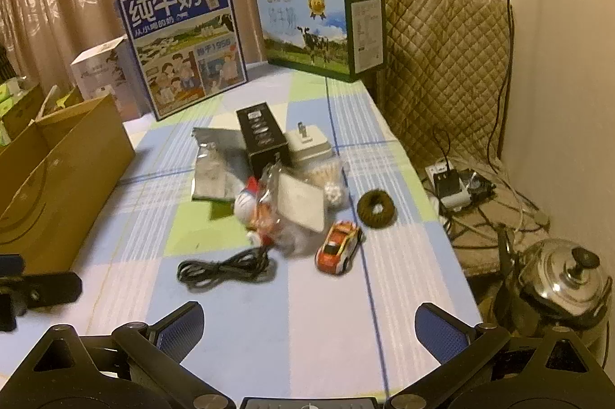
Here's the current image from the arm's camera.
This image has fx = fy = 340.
> If the toy car were moved slightly leftward in the frame, would it get farther from the steel kettle in the image?
(A) no (B) yes
(B) yes
> Scanning the photo from left to right, which object comes up first: the toy car or the steel kettle?
(A) the steel kettle (B) the toy car
(B) the toy car
